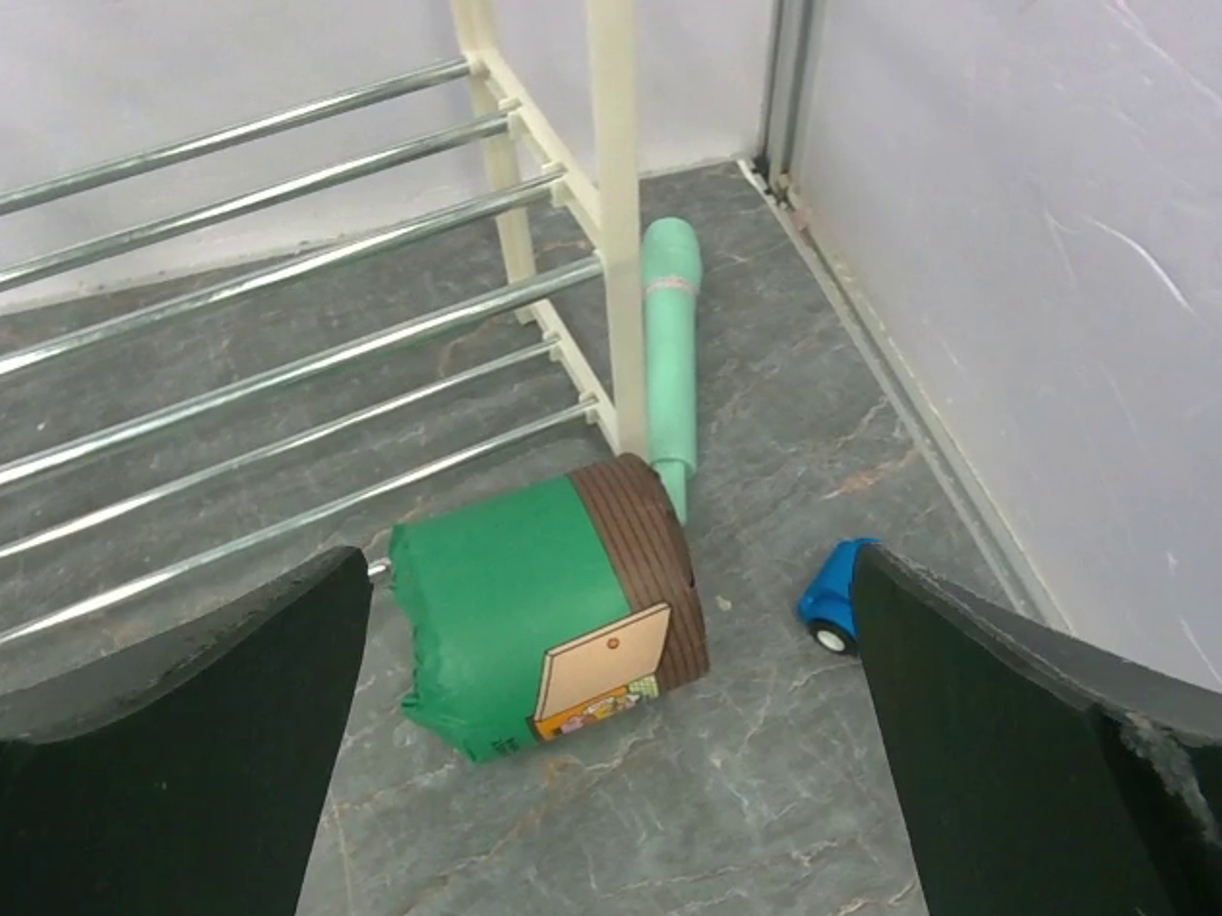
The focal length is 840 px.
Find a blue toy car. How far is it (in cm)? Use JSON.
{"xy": [831, 591], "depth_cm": 42.6}
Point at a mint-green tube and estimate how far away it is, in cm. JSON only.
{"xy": [671, 310], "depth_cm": 53.8}
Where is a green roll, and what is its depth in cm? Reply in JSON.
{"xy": [516, 620], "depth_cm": 35.1}
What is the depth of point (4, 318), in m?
0.62
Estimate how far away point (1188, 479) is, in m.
0.37
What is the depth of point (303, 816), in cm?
11.8
